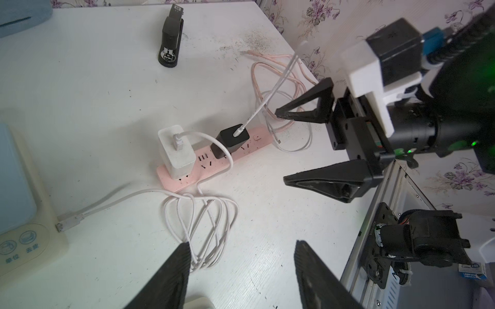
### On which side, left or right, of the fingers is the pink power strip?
left

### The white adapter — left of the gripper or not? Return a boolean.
true

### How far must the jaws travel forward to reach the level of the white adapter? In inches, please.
approx. 5.0 in

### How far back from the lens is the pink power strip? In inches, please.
approx. 11.4 in

